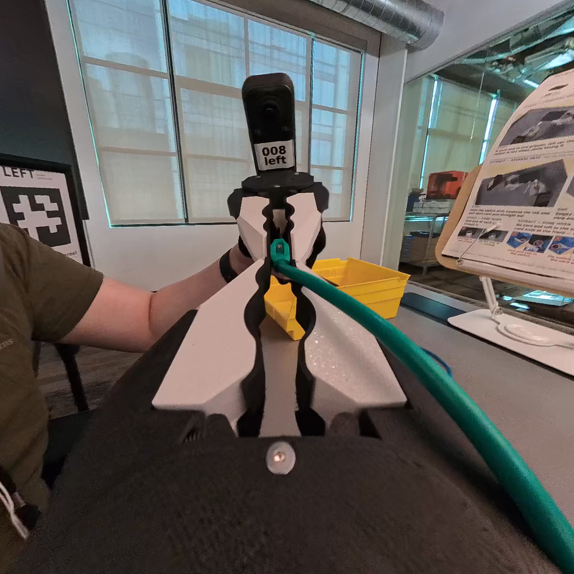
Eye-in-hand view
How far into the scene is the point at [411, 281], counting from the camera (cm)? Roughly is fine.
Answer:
Approximately 333 centimeters.
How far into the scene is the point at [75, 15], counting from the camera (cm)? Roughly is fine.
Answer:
Approximately 197 centimeters.
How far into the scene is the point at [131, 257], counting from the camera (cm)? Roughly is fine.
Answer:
Approximately 255 centimeters.
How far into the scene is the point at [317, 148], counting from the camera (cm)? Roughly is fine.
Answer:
Approximately 319 centimeters.
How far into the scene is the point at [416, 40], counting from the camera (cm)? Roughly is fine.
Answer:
Approximately 262 centimeters.
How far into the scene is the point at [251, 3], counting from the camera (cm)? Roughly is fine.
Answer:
Approximately 240 centimeters.
